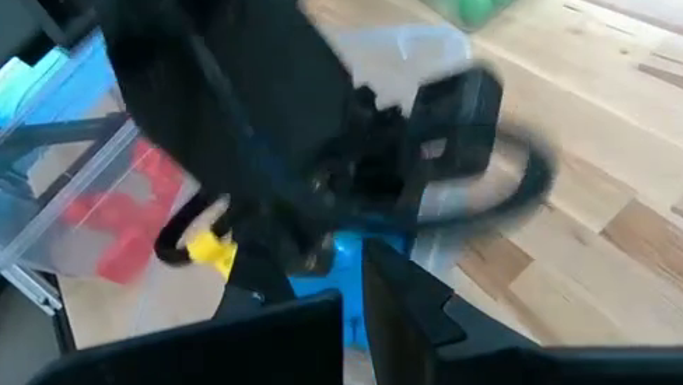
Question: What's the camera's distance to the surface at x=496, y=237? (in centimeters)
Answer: about 37.0 cm

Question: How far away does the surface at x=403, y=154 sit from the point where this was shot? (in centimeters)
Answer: about 20.5 cm

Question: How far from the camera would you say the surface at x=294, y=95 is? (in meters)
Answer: about 0.149 m

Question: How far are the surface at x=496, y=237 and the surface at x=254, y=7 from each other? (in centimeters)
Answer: about 29.7 cm

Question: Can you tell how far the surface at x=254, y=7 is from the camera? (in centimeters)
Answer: about 13.0 cm

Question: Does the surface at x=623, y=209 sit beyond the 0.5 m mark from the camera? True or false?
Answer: false

